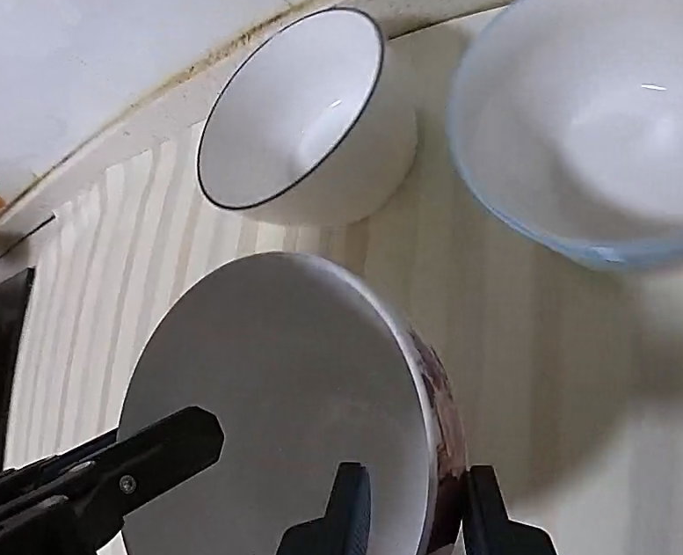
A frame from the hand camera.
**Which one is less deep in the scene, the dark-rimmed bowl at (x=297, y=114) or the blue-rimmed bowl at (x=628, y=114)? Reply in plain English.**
Closer: the blue-rimmed bowl

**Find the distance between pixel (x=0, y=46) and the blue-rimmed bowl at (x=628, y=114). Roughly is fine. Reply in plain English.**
The distance is about 0.41 metres.

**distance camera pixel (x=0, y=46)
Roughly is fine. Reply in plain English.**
Its depth is about 0.32 metres.

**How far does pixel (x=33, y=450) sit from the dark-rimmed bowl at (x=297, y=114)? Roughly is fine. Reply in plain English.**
Close to 0.40 metres.

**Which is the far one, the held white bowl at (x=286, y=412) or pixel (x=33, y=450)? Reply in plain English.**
I'd go with pixel (x=33, y=450).

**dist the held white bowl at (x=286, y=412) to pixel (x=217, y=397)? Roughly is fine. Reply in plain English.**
About 0.02 metres.

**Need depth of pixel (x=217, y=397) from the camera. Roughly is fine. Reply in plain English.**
About 0.16 metres.

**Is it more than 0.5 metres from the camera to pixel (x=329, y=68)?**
no

